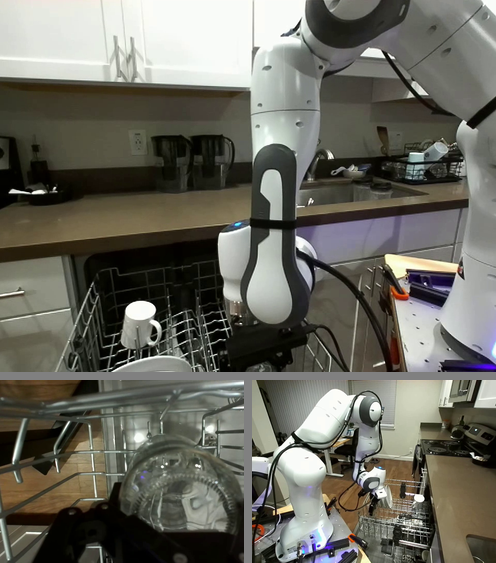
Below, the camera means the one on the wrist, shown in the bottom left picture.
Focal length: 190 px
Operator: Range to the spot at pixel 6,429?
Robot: 92.5 cm
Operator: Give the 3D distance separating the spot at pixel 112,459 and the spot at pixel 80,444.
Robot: 29.4 cm
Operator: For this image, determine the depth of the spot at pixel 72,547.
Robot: 8.6 cm
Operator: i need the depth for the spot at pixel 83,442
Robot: 91.0 cm
